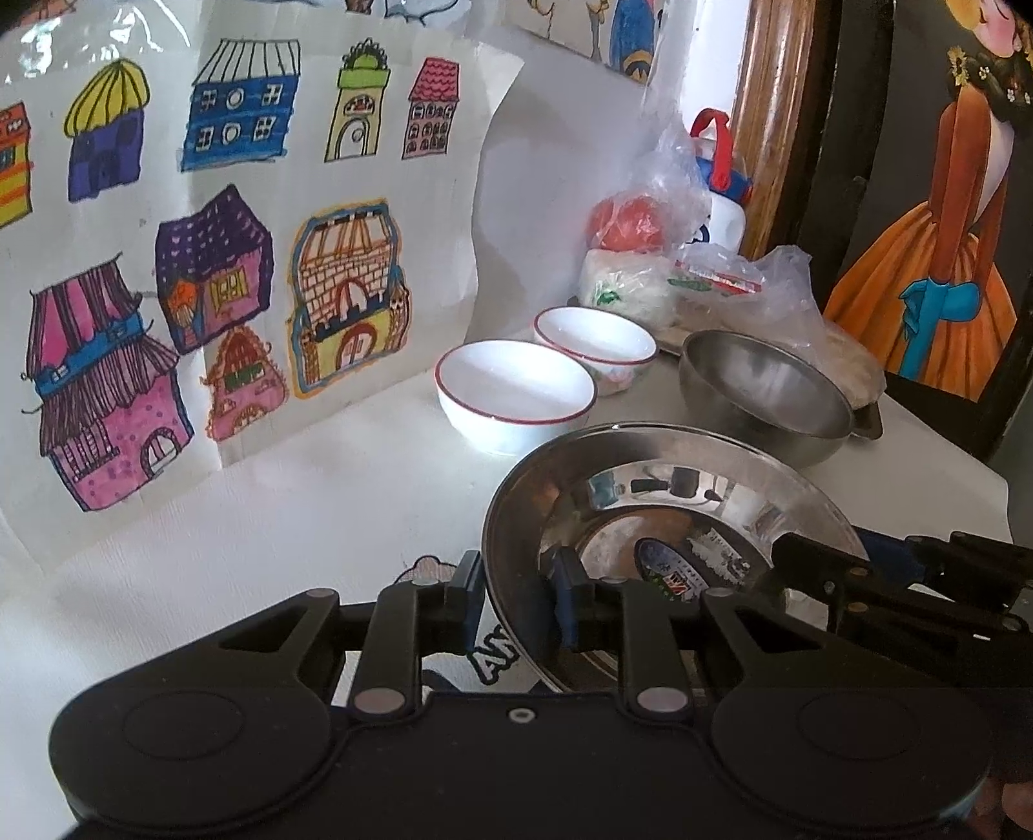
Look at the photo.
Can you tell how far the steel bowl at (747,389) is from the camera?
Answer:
approximately 0.309 metres
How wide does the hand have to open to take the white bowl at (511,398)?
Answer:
approximately 0.085 metres
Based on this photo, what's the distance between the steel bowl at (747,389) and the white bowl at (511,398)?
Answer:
approximately 0.165 metres
